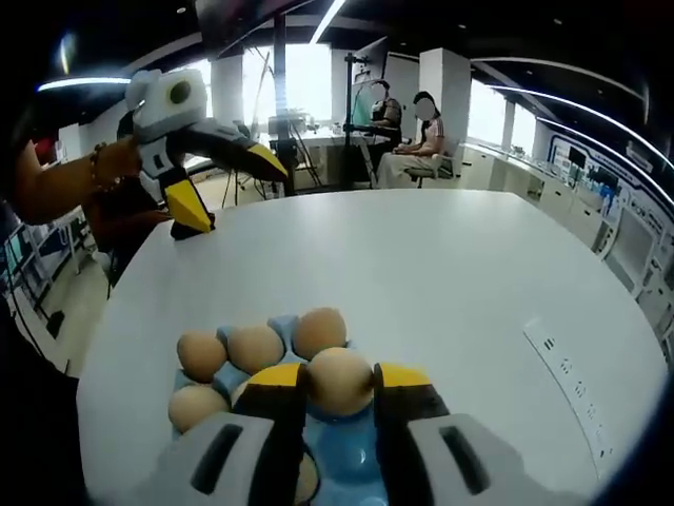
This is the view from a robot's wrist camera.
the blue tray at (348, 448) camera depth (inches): 3.8
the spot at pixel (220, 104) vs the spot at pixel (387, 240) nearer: spot at pixel (387, 240)
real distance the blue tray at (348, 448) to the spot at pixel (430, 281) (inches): 8.4
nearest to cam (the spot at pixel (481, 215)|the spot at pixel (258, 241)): spot at pixel (258, 241)
